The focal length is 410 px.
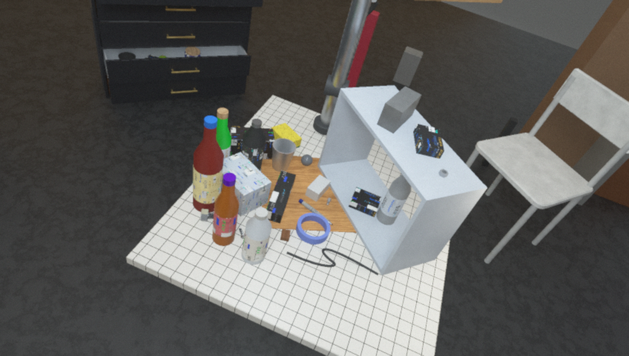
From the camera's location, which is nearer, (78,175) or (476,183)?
(476,183)

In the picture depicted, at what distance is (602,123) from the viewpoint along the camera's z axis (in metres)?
1.860

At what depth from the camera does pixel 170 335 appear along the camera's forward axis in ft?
4.918

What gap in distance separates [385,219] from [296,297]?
1.236 ft

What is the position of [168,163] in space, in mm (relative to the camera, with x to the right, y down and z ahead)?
(-748, -74, 2101)

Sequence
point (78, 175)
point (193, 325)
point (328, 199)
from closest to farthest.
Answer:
point (328, 199) → point (193, 325) → point (78, 175)

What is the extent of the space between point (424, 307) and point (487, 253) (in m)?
1.207

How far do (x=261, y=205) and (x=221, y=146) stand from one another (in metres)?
0.209

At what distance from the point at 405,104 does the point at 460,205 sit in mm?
291

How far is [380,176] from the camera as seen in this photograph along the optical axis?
1436 millimetres

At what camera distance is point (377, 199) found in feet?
4.236

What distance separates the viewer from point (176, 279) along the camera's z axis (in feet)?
3.279

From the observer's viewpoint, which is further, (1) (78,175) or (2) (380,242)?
(1) (78,175)

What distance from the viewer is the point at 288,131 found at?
4.728 ft

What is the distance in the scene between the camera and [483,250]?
2.146 m

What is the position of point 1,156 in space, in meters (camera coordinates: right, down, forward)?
(-1.451, -0.098, 1.905)

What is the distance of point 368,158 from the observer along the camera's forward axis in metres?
1.496
